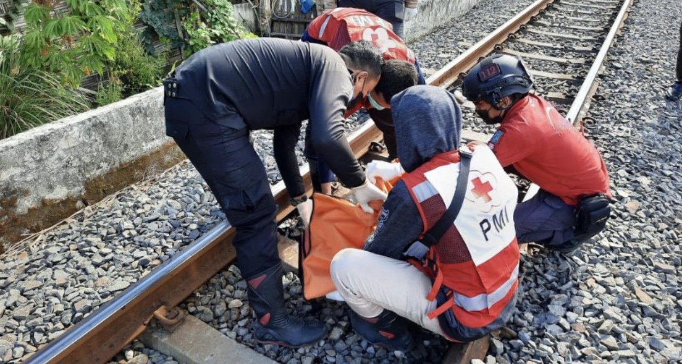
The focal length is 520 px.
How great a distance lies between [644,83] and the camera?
666cm

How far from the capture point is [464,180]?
2281 millimetres

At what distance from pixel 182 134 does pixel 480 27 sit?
7.76m

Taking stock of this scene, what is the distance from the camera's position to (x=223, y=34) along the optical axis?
7.10m

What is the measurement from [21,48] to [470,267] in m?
4.46

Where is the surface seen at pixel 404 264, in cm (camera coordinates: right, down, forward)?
(34, 43, 271)

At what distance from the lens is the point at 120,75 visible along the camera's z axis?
5.62 metres

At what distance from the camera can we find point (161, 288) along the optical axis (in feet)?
10.1

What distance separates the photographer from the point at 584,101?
227 inches

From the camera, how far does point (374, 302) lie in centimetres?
269

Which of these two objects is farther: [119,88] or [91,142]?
[119,88]

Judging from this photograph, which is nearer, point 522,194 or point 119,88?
point 522,194

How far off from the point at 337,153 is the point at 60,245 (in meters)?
2.34

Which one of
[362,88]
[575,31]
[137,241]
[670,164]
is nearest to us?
[362,88]

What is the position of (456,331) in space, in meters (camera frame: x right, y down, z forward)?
(0.57, 0.74, 2.56)

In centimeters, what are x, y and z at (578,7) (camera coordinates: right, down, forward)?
(483, -354, 1050)

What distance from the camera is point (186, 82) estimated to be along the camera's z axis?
2.62 m

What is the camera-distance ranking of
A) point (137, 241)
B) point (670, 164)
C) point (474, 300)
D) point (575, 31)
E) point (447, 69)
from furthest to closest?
point (575, 31)
point (447, 69)
point (670, 164)
point (137, 241)
point (474, 300)

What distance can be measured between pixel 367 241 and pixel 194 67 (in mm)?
1285

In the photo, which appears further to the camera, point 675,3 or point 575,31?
point 675,3

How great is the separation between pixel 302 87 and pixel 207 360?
5.08 feet

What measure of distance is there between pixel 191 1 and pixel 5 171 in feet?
13.6

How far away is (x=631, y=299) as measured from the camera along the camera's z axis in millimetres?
3186
